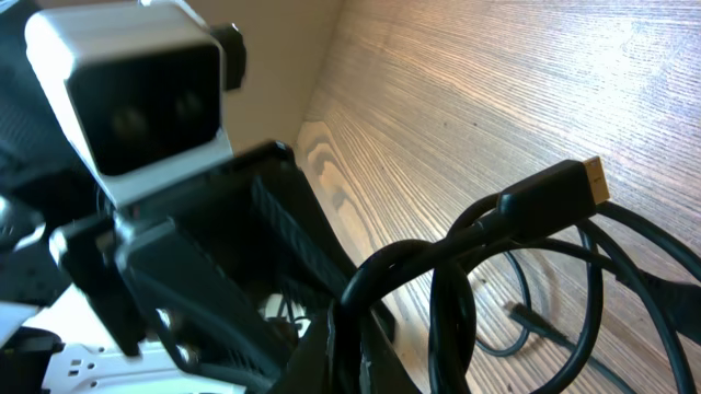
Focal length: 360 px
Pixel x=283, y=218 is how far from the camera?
134 mm
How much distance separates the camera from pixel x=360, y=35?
660 mm
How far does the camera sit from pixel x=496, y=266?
331 mm
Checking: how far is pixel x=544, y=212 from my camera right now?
86 mm
